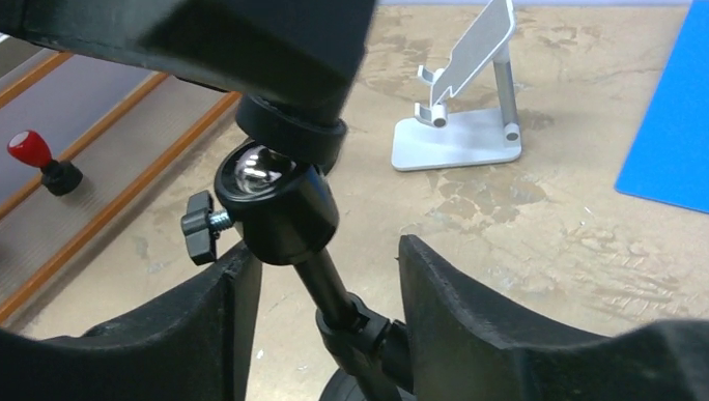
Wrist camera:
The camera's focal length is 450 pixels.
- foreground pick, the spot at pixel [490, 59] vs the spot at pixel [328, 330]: the spot at pixel [328, 330]
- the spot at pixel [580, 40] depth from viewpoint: 45.4 centimeters
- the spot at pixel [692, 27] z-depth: 39.7 centimeters
